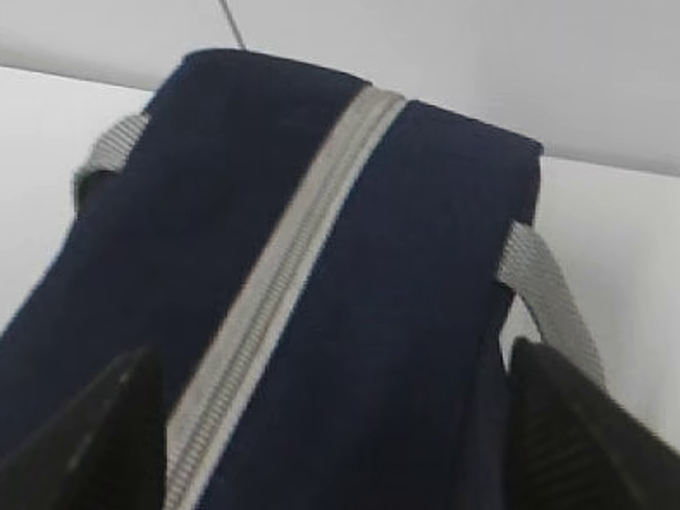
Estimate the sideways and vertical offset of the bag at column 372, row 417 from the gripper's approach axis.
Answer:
Aligning the claw with the bag at column 372, row 417 in gripper coordinates takes 0.4 in to the right and 1.9 in down.
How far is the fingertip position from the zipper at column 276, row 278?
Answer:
Straight-line range from the fingertips to the zipper at column 276, row 278: 4.0 in.
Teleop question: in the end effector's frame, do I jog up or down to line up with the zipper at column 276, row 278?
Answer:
To aim directly at the zipper at column 276, row 278, the end effector must shift, in its own frame, down.
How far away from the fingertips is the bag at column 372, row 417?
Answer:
The distance from the fingertips to the bag at column 372, row 417 is 3.1 in.
